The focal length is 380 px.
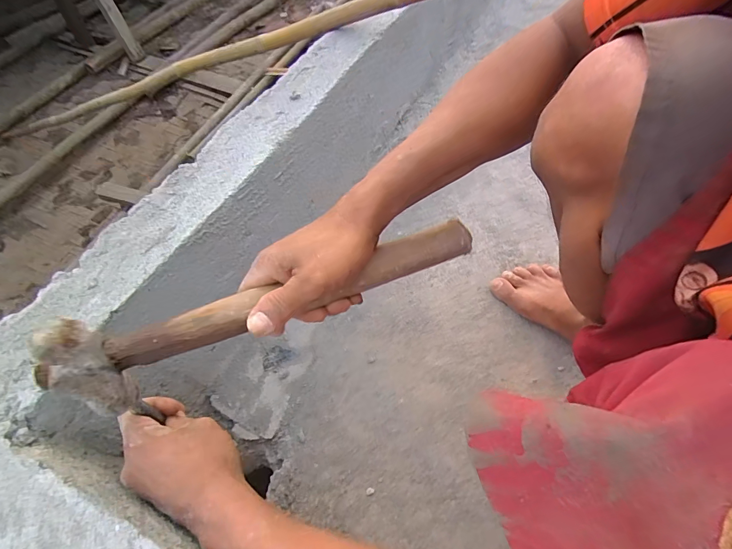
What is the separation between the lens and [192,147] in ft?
4.658

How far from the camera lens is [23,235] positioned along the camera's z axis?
1.328 metres

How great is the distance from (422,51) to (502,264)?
0.469 metres

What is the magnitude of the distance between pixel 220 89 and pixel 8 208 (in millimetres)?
891

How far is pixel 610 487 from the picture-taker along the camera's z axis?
0.103 meters

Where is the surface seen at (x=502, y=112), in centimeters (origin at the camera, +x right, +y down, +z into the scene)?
(10.8, -12.9, 29.7)

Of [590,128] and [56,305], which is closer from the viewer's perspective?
[590,128]

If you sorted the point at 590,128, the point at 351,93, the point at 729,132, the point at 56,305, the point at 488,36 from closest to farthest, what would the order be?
the point at 729,132, the point at 590,128, the point at 56,305, the point at 351,93, the point at 488,36

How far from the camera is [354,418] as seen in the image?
0.481 meters

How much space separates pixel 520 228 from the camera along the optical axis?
639mm

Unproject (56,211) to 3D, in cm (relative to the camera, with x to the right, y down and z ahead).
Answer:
(-116.2, -23.8, 140.8)

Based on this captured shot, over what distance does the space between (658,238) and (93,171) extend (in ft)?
6.010

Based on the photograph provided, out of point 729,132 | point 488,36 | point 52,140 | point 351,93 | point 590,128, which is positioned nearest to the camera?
point 729,132

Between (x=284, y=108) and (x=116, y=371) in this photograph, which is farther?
(x=284, y=108)

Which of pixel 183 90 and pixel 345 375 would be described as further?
pixel 183 90

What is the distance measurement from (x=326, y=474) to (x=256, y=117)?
44.7cm

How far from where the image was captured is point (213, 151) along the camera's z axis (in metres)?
0.442

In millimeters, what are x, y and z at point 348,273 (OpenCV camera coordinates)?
(-12, -1, 268)

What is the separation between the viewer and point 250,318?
261 mm

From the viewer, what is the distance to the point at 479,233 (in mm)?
641

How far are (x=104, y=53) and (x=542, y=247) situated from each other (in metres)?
2.152

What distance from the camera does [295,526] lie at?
0.763ft

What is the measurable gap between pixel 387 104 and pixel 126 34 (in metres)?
1.836
